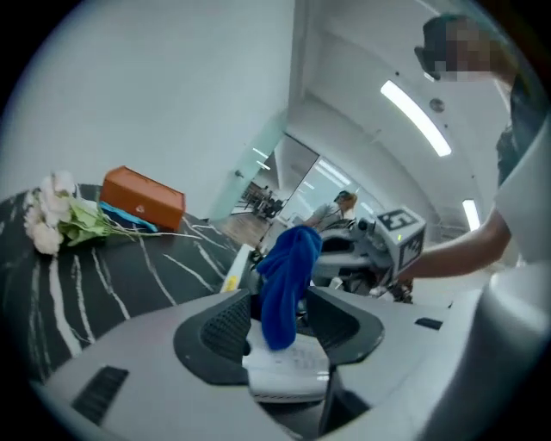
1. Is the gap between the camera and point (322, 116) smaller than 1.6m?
nope
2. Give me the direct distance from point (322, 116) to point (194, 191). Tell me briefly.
Roughly 2.77m in a straight line.
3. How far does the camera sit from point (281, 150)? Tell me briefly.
Roughly 2.73m from the viewpoint.
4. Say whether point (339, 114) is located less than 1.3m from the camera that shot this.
nope
